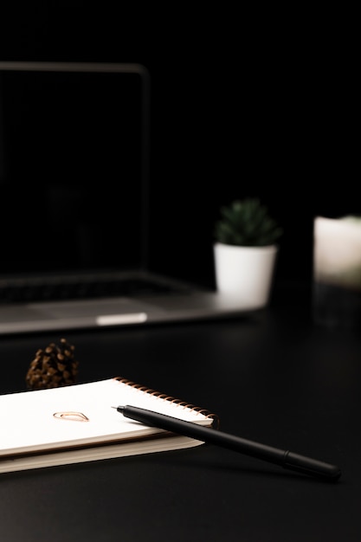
**Question:** Length of the straight line joining pixel 313,137 and the green succulent near 247,224? Tell me briefly.
**Answer:** I get 28.0 cm.

**Question:** Compare the green succulent near 247,224 with the pen near 233,443: which one is closer to the camera? Tell me briefly.
**Answer:** Looks like the pen.

**Question:** The spiral wire binding near 171,400 or the white ceramic pot near 245,272, which one's closer? Tell me briefly.
**Answer:** The spiral wire binding.

**Question:** The pen near 233,443 from the pine cone near 53,367, distance? Tell me briefly.
**Answer:** The distance is about 17.4 cm.

**Question:** Which one is more distant from the lens: the pine cone near 53,367 or pixel 59,309? Tell me briefly.
**Answer:** Pixel 59,309, by depth.

**Question:** does the camera sit more than 48 cm from pixel 132,374
**Answer:** Yep

**Question:** For this image, determine the depth of pixel 313,137. Tell me briefly.
**Answer:** About 155.8 cm from the camera.

